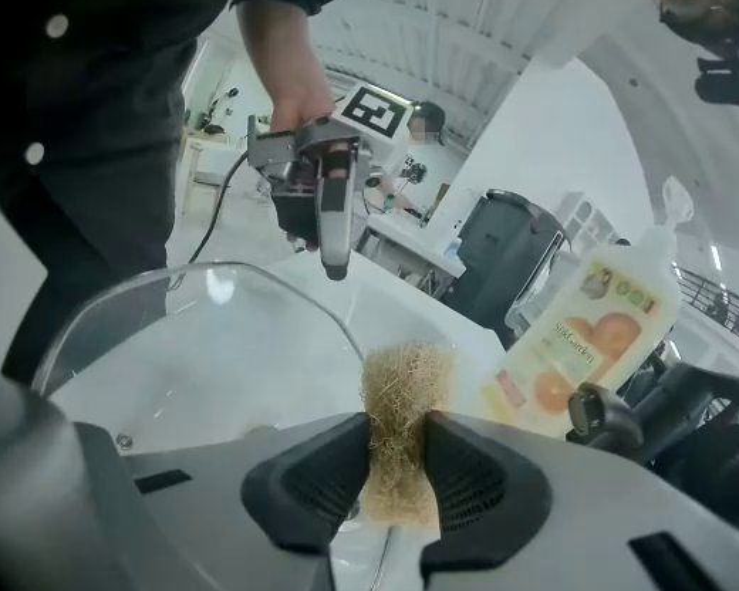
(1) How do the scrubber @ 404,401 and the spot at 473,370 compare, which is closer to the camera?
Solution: scrubber @ 404,401
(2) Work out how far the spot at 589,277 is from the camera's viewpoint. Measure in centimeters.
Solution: 13.5
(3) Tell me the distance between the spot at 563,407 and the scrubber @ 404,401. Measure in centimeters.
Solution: 14.9
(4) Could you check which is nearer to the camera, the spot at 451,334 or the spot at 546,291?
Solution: spot at 451,334
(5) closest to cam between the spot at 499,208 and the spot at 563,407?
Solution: spot at 563,407
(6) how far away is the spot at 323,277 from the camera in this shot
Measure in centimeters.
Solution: 33.6
